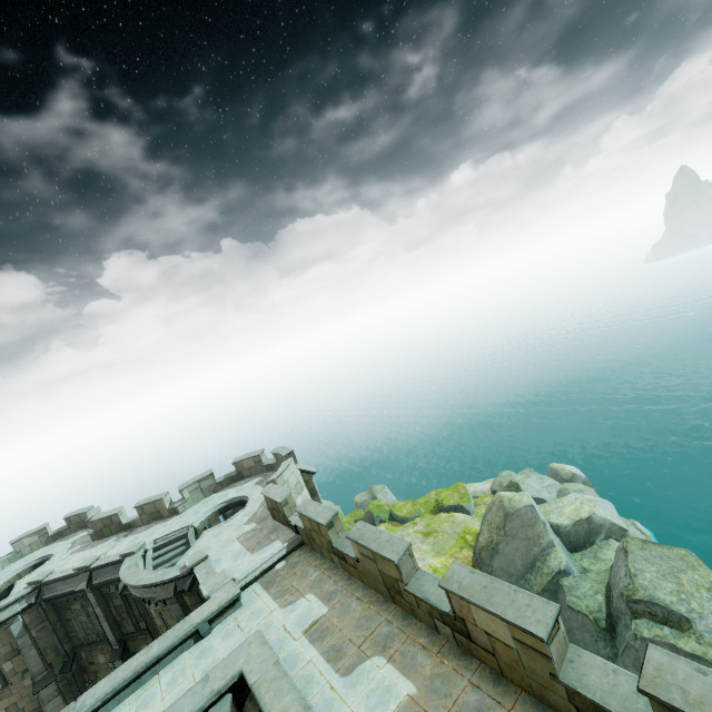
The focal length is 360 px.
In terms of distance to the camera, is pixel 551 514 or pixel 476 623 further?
pixel 551 514

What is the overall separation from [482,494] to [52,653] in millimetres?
30544

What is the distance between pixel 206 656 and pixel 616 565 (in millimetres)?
18685

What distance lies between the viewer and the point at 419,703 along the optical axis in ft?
23.9

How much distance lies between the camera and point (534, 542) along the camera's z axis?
20875mm

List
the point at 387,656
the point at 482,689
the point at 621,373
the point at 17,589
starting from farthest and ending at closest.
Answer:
the point at 621,373, the point at 17,589, the point at 387,656, the point at 482,689

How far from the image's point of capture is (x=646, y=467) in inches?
1676

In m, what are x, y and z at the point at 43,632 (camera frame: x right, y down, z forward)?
(-17.81, 15.77, 20.31)

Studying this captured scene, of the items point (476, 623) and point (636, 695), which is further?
point (476, 623)

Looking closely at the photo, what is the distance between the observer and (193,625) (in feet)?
37.5

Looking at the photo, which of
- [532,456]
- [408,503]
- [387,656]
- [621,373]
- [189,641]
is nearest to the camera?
[387,656]

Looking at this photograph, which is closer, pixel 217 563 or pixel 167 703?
pixel 167 703

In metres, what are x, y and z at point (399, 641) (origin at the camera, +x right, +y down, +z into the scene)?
(1.09, 7.06, 8.81)

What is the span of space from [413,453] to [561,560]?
50.1 m

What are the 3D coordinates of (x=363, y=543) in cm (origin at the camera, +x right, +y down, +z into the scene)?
(21, 532, 1011)

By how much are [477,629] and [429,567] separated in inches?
673

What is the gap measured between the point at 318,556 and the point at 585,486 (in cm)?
2427

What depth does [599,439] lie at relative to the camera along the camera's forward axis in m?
52.2

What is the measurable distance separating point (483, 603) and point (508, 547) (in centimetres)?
1698

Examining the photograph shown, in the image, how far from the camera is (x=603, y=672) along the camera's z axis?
18.7 ft

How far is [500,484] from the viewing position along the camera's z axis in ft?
98.9

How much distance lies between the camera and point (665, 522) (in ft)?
119

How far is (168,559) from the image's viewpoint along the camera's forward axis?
1930cm
